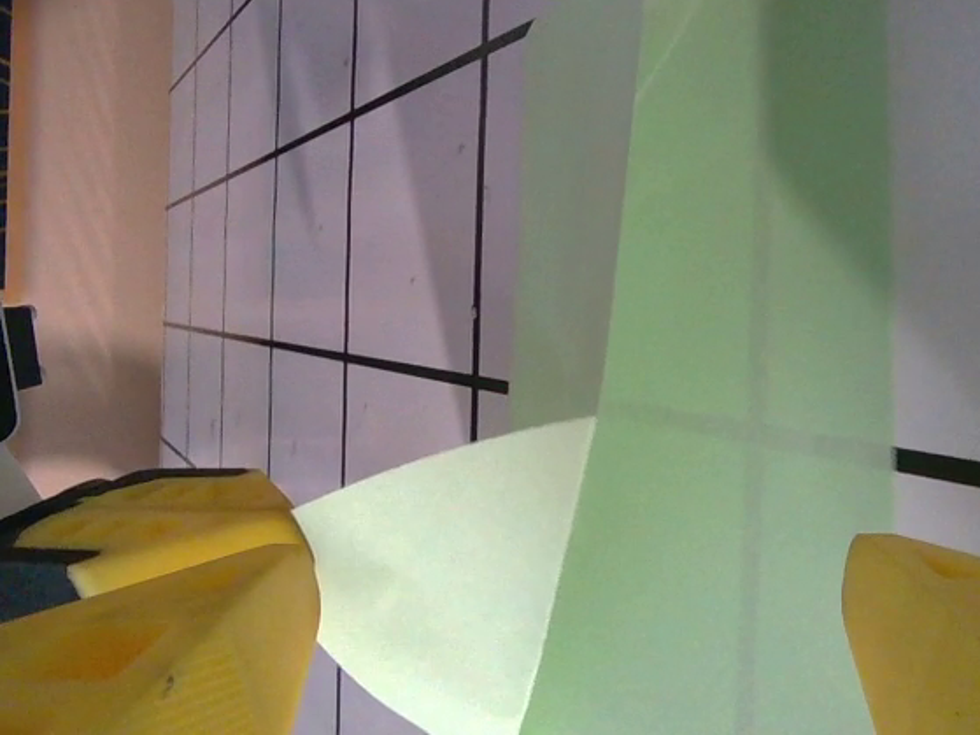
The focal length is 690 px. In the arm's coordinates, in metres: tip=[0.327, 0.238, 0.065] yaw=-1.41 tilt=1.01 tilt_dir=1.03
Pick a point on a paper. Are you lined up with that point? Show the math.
Paper: at (737, 420)
Spot straight below the gripper: (796, 528)
Error right in the image ≈ -0.011 m
Error up in the image ≈ 0.020 m
Image right, in the arm's axes = (cos(yaw), sin(yaw)) = (cos(-1.41), sin(-1.41)) = (0.160, -0.987)
Image up, in the arm's axes = (-sin(yaw), cos(yaw)) = (0.987, 0.160)
Move = error right * image right + error up * image up = -0.011 * (0.160, -0.987) + 0.020 * (0.987, 0.160) = (0.018, 0.014) m
Target = tip + move = (0.327, 0.238) + (0.018, 0.014) = (0.345, 0.252) m
Length of the move = sqrt(0.018^2 + 0.014^2) = 0.023 m
Lined up (within 0.02 m)? 0.023 >= 0.02, so no
